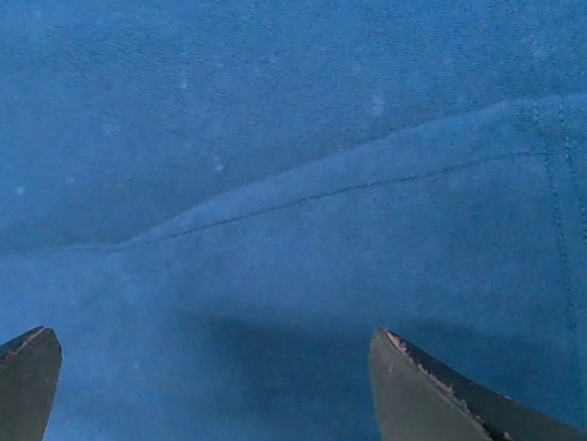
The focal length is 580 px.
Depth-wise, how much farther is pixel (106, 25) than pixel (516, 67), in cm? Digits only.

3.0

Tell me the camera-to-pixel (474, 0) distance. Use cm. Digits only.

16.9

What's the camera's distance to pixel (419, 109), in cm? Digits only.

17.8

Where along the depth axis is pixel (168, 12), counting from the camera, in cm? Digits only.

19.3

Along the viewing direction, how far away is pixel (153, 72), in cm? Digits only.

19.8

